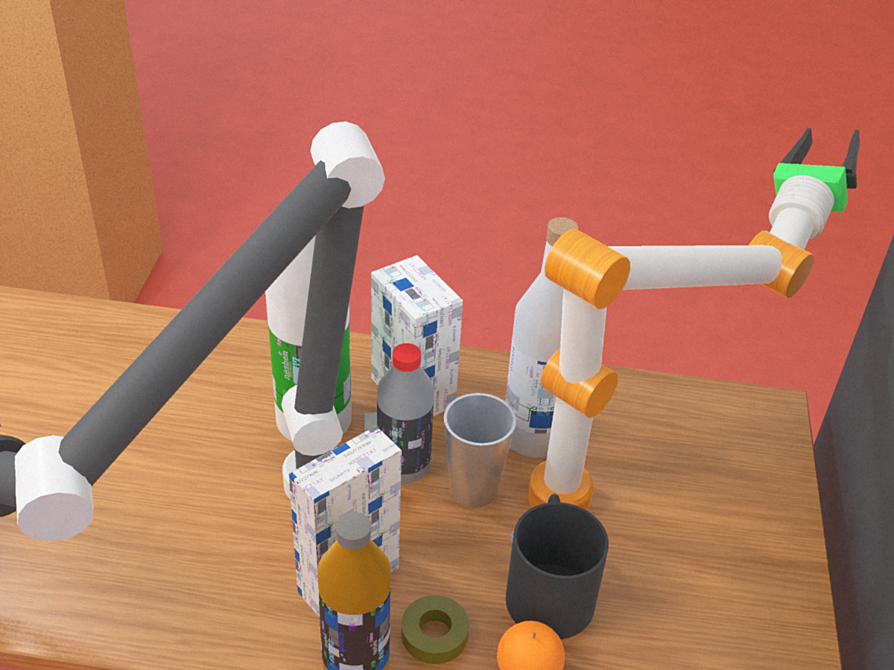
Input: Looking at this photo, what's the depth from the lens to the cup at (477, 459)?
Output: 117.8 cm
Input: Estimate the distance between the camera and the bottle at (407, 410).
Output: 118.8 cm
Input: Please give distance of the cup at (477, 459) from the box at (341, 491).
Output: 19.6 cm
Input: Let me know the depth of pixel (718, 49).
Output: 380.0 cm
